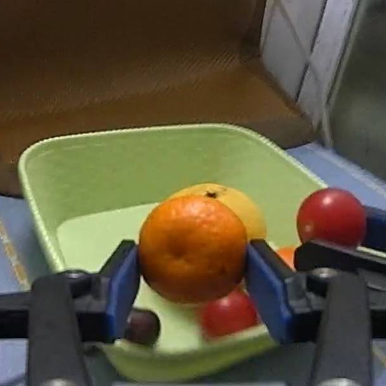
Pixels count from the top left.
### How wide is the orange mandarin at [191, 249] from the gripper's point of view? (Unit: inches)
Just about 1.3 inches.

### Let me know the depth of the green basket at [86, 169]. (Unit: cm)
30.4 centimetres or so.

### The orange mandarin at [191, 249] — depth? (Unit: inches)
Estimated at 5.4 inches.

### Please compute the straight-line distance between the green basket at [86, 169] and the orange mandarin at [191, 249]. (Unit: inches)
Just about 7.2 inches.

